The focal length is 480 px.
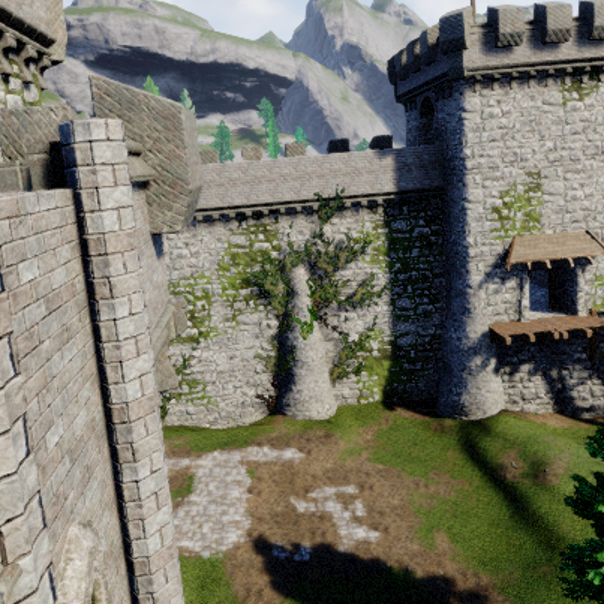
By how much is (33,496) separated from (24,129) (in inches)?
308

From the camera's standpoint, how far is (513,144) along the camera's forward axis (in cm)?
2593

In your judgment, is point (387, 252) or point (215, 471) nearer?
point (215, 471)

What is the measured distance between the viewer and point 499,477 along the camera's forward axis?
2550 cm

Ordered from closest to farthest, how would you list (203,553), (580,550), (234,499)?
(580,550) < (203,553) < (234,499)

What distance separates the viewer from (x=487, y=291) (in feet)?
92.5

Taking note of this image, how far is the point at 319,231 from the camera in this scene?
29.0 m

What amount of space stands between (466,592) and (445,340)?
1357 cm

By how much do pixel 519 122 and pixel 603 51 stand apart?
5.54 metres

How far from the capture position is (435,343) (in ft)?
105

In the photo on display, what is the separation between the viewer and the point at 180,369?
30.7 metres

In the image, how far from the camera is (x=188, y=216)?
23.6 ft

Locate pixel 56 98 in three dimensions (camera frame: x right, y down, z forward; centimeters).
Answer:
(-3730, -3099, 6753)

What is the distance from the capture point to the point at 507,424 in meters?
28.3

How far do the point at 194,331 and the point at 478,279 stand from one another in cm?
1732

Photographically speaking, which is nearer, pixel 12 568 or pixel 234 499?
pixel 12 568

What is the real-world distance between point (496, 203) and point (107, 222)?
2578cm

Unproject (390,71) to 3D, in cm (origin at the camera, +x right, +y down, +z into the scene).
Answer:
(651, -1706, 3335)

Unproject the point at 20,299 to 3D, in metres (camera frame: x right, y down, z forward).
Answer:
(-2.30, -0.05, 3.87)

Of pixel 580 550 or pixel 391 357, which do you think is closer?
pixel 580 550

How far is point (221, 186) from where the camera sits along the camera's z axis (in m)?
27.5

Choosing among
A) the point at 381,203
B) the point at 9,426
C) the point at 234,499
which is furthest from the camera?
the point at 381,203

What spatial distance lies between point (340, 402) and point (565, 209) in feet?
58.6
